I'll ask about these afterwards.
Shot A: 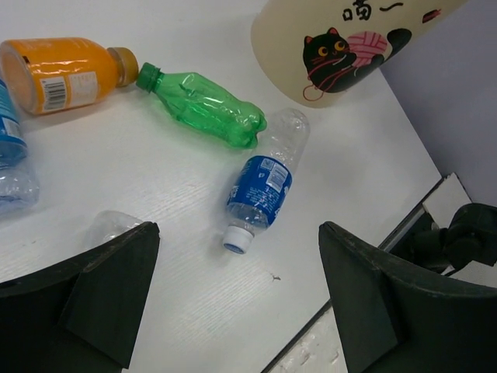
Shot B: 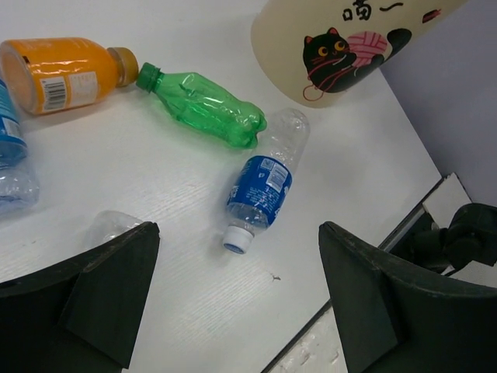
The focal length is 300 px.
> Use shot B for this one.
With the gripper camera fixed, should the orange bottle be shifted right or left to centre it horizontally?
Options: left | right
right
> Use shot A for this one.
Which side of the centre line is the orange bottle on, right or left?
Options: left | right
left
